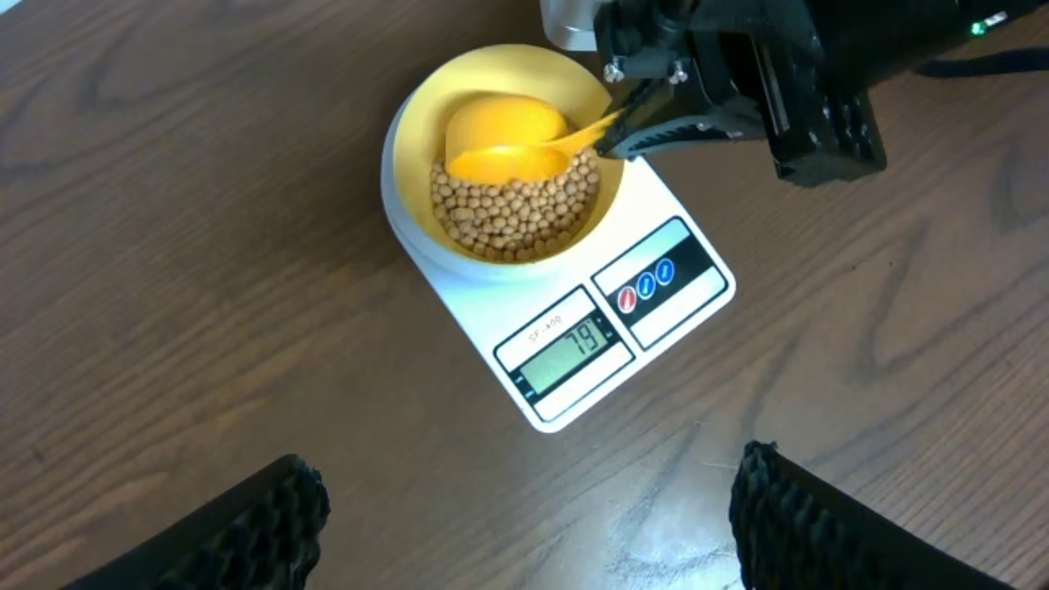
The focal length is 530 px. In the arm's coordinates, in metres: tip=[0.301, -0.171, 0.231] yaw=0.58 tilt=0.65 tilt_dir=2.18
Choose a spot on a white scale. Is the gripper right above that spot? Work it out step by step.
White scale: at (566, 330)
Spot straight below the gripper: (533, 427)
Gap right in the picture ≈ 0.019 m
Gap up in the picture ≈ 0.057 m
Picture right, in the arm's axes = (cos(yaw), sin(yaw)) = (cos(0.58), sin(0.58)) = (0.836, 0.548)
Picture up, in the arm's axes = (-sin(yaw), cos(yaw)) = (-0.548, 0.836)
Move = gap right · picture right + gap up · picture up = 0.019 · (0.836, 0.548) + 0.057 · (-0.548, 0.836) = (-0.015, 0.058) m
Goal = tip + move = (0.301, -0.171) + (-0.015, 0.058) = (0.286, -0.113) m
Length of the move = √((-0.015)² + 0.058²) = 0.060 m
Lined up (within 0.02 m)? 0.060 ≥ 0.02, so no
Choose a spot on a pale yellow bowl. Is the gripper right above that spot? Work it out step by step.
Pale yellow bowl: at (526, 71)
Spot straight below the gripper: (533, 427)
Gap right in the picture ≈ -0.005 m
Gap up in the picture ≈ 0.192 m
Picture right, in the arm's axes = (cos(yaw), sin(yaw)) = (cos(0.58), sin(0.58)) = (0.836, 0.548)
Picture up, in the arm's axes = (-sin(yaw), cos(yaw)) = (-0.548, 0.836)
Move = gap right · picture right + gap up · picture up = -0.005 · (0.836, 0.548) + 0.192 · (-0.548, 0.836) = (-0.109, 0.158) m
Goal = tip + move = (0.301, -0.171) + (-0.109, 0.158) = (0.192, -0.013) m
Length of the move = √((-0.109)² + 0.158²) = 0.192 m
Lined up (within 0.02 m)? 0.192 ≥ 0.02, so no
